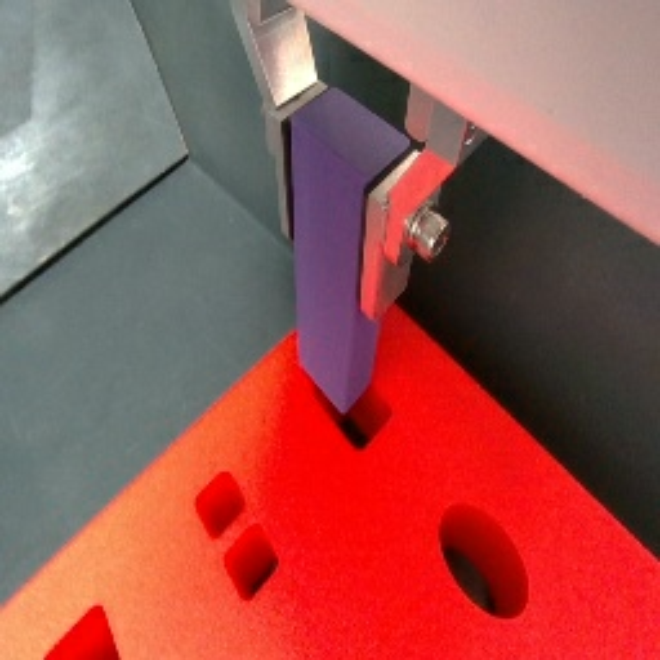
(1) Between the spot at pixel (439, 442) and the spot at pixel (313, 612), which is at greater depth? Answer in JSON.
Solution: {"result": "spot at pixel (439, 442)"}
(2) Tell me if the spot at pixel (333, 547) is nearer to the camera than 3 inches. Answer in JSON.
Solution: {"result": false}
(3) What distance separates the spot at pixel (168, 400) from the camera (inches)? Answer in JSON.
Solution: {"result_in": 10.5}
